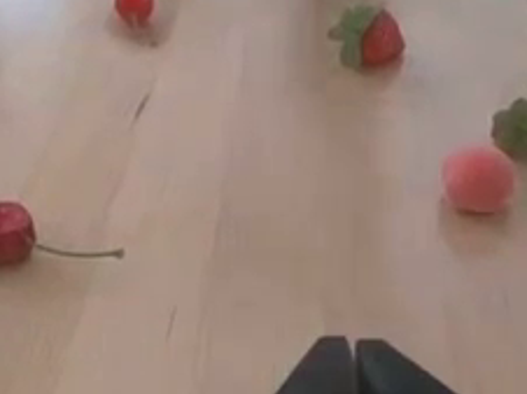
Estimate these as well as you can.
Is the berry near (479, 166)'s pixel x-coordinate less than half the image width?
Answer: no
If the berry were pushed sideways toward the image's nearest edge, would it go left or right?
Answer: right
